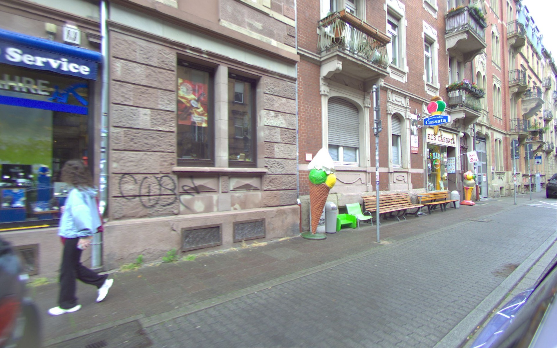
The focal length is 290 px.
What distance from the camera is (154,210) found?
4.79 m

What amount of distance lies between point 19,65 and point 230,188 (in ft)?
11.9

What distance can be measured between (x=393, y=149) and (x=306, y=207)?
5.47m

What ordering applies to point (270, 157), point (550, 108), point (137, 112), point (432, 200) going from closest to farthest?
point (137, 112) → point (270, 157) → point (432, 200) → point (550, 108)

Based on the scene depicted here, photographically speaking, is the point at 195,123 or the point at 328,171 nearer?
the point at 195,123

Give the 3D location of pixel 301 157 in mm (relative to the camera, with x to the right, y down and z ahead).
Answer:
(684, -330, 7282)

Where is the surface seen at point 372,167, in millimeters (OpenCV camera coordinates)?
(3168, -94, 9323)

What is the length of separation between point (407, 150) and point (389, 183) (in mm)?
1832

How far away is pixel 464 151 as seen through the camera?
15.7m

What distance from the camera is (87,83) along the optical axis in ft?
14.5

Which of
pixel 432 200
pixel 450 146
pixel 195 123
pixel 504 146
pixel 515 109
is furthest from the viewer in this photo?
pixel 515 109

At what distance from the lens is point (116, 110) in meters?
4.47

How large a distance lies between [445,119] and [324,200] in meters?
10.1

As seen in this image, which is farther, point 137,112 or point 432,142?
point 432,142

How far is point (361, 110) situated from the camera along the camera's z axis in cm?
925

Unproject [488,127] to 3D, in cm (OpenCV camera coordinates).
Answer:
(1333, -260, 1793)

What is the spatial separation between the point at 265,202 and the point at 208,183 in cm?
143

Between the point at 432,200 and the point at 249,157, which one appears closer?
the point at 249,157

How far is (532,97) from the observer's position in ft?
78.3

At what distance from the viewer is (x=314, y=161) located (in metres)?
6.57

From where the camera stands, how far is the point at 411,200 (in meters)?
10.4

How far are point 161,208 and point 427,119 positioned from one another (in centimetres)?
1065

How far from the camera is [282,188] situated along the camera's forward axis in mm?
6628
